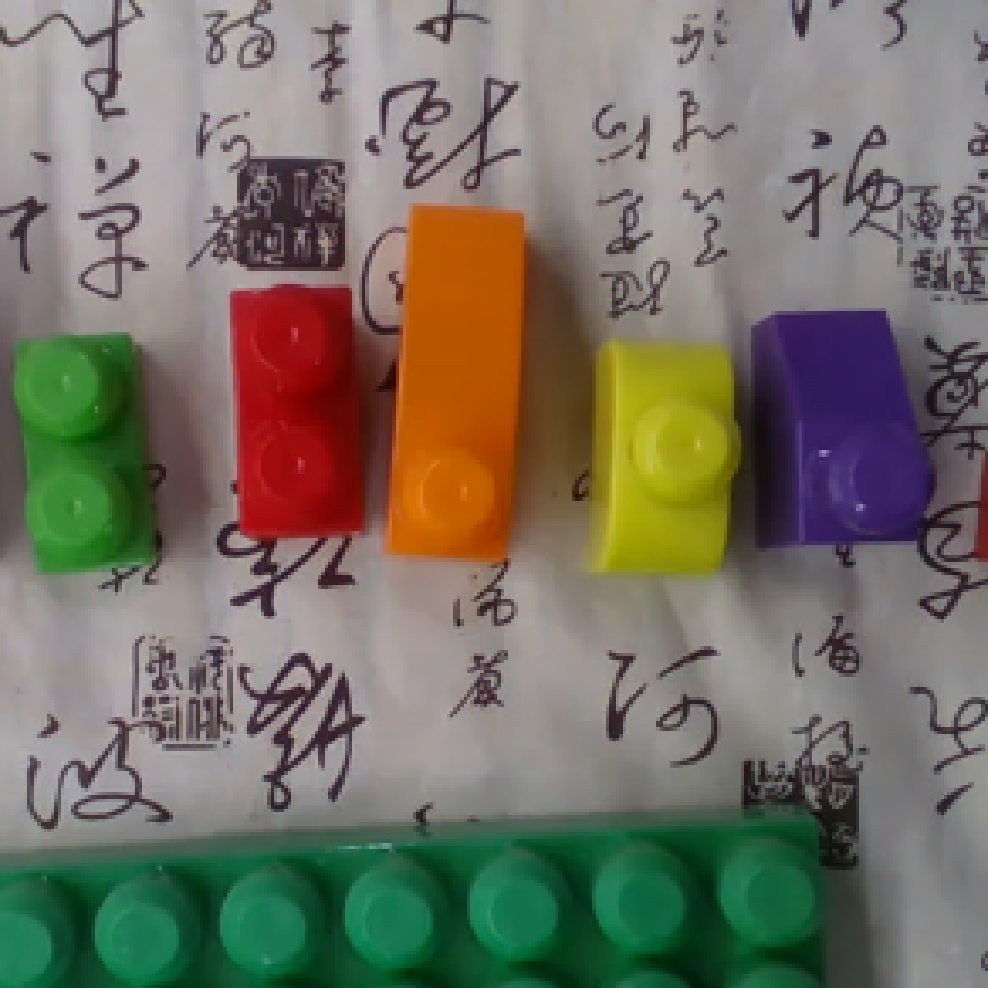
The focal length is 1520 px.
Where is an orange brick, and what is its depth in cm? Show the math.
Location: (461, 367)
Endpoints: (401, 379), (519, 388)
Size in pixels = sqrt((519 - 401)^2 + (388 - 379)^2) = 118 px
True size: about 3.0 cm
Depth = focal length * true size / size in pixels = 1520 * 3.0 / 118 = 38.6 cm
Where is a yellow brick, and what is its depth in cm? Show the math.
Location: (664, 411)
Endpoints: (662, 574), (670, 347)
Size in pixels = sqrt((670 - 662)^2 + (574 - 347)^2) = 227 px
True size: about 5.8 cm
Depth = focal length * true size / size in pixels = 1520 * 5.8 / 227 = 38.8 cm
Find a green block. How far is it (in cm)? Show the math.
Location: (76, 373)
Endpoints: (72, 335), (96, 571)
Size in pixels = sqrt((96 - 72)^2 + (571 - 335)^2) = 237 px
True size: about 6.0 cm
Depth = focal length * true size / size in pixels = 1520 * 6.0 / 237 = 38.5 cm
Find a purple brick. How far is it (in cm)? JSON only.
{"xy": [844, 478], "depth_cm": 37.1}
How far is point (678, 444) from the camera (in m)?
0.37
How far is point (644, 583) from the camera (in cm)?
42.5
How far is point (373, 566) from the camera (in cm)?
42.4
